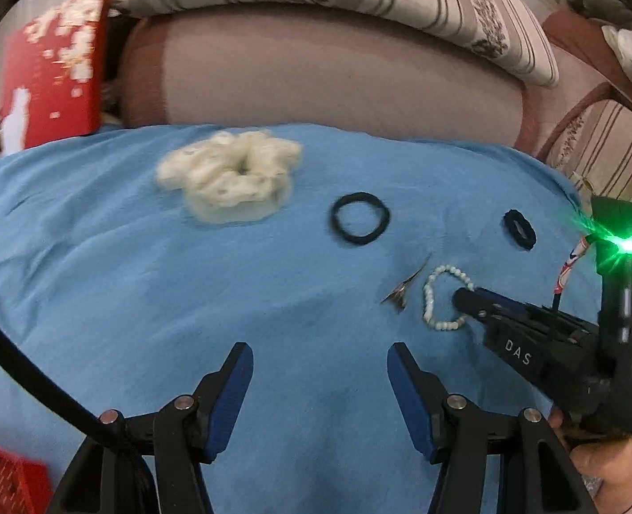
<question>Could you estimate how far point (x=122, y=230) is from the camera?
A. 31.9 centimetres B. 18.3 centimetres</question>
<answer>B. 18.3 centimetres</answer>
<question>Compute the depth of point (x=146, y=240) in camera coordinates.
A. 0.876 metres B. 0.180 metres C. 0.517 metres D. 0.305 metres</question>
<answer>B. 0.180 metres</answer>
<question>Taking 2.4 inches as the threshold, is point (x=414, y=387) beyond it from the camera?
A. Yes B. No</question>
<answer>A. Yes</answer>
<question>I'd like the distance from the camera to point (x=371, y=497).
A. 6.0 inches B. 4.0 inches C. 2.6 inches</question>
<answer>B. 4.0 inches</answer>
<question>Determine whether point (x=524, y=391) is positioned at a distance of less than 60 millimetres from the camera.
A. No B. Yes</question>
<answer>A. No</answer>
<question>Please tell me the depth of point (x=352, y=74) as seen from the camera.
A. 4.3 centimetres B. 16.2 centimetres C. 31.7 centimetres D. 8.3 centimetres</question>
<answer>C. 31.7 centimetres</answer>
